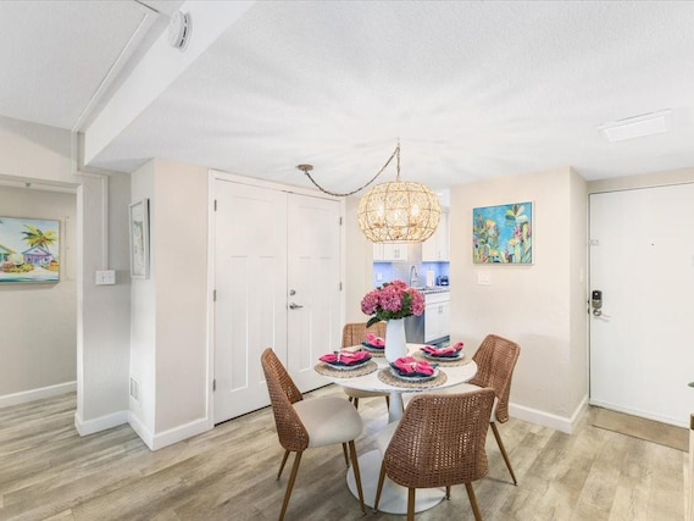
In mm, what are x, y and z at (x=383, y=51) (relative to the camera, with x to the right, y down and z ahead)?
(138, -772, 1276)

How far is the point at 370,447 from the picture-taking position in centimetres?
257

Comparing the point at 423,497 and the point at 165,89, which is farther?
the point at 423,497

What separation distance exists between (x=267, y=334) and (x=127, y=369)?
1.20 metres

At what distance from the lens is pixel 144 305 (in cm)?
284

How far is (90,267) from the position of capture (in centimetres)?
293

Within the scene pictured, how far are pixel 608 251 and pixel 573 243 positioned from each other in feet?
1.91

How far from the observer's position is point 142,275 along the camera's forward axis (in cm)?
282

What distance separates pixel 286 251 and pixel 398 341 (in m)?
1.68

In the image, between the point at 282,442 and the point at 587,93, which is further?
the point at 282,442

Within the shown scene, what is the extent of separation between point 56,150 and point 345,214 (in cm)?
257

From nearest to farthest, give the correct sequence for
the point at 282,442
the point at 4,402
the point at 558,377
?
the point at 282,442 → the point at 558,377 → the point at 4,402

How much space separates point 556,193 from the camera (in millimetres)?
2778

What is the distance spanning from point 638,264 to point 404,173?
7.31 feet

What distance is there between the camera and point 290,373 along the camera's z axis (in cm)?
353

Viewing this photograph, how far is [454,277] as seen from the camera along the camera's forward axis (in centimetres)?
345

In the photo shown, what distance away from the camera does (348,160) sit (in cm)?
264

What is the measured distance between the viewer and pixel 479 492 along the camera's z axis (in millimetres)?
2031

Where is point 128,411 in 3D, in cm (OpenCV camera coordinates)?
(-189, 131, 311)

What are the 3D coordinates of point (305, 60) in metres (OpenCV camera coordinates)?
(-0.16, -0.77, 1.34)

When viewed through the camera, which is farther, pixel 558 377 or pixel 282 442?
pixel 558 377

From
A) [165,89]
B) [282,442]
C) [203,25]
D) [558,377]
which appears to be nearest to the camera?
[203,25]

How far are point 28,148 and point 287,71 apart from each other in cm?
243
